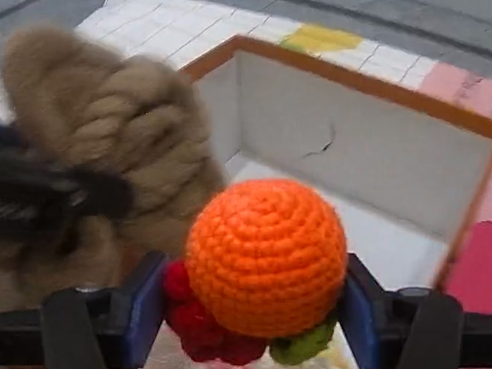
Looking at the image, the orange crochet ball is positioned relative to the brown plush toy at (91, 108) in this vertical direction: down.
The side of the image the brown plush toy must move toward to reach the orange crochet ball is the right.
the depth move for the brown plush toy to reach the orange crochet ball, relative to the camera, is closer
